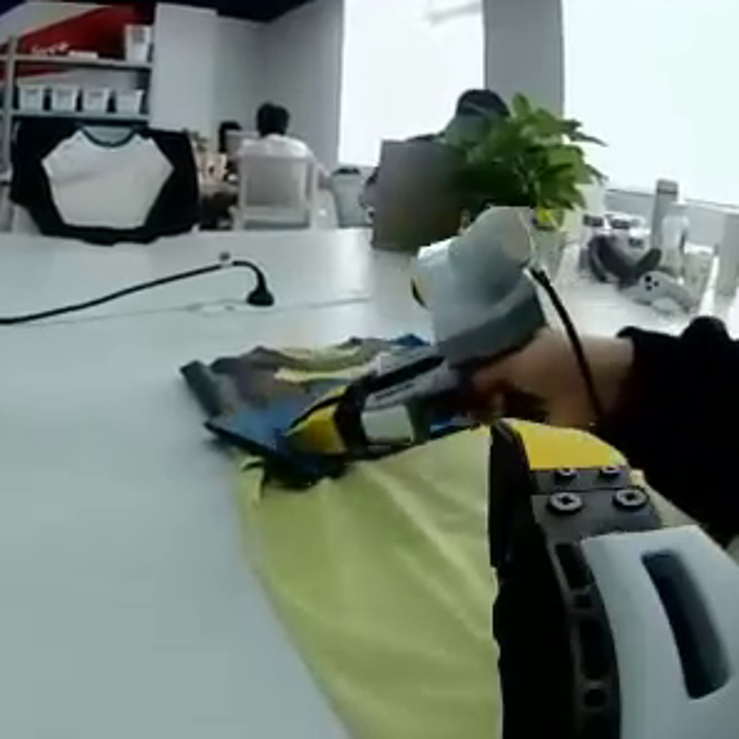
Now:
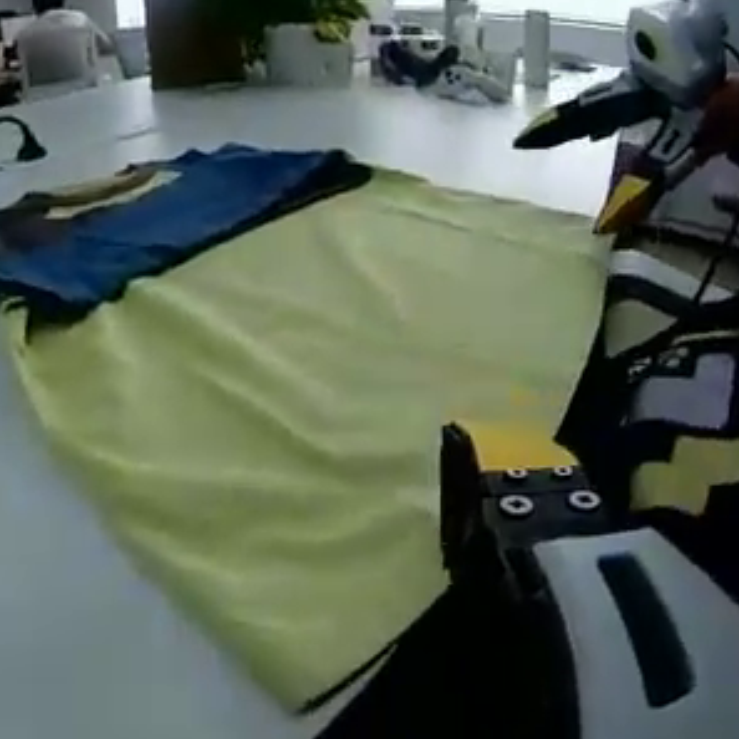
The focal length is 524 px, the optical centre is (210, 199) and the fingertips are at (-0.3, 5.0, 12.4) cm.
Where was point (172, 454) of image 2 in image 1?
[369, 622]
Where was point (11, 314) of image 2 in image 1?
[248, 473]
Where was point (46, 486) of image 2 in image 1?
[259, 627]
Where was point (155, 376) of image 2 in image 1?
[361, 553]
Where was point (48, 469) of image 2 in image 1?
[263, 613]
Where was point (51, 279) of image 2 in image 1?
[281, 443]
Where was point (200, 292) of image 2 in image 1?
[407, 483]
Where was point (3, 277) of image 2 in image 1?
[240, 432]
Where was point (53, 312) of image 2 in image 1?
[282, 477]
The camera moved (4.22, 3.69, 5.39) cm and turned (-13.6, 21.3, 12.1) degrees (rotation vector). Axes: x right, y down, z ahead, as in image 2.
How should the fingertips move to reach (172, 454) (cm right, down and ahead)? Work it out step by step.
Same point in image 1: (369, 622)
Lens distortion: too large to triangulate
Depth by eye ≈ 17.6 cm
Right of the camera ≈ -1.4 cm
Down from the camera ≈ 9.3 cm
Offset = (right, down, depth) - fingertips = (-1.4, 9.3, 17.6) - (-0.3, 5.0, 12.4) = (-1.1, 4.3, 5.2) cm
Would the fingertips close on that exact spot? no
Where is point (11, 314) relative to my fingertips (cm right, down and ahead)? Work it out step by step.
Same point in image 1: (248, 473)
Lens distortion: too large to triangulate
Depth by eye ≈ 25.5 cm
Right of the camera ≈ -10.4 cm
Down from the camera ≈ 6.0 cm
Offset = (right, down, depth) - fingertips = (-10.4, 6.0, 25.5) - (-0.3, 5.0, 12.4) = (-10.1, 1.0, 13.1) cm
Would the fingertips close on that exact spot? no
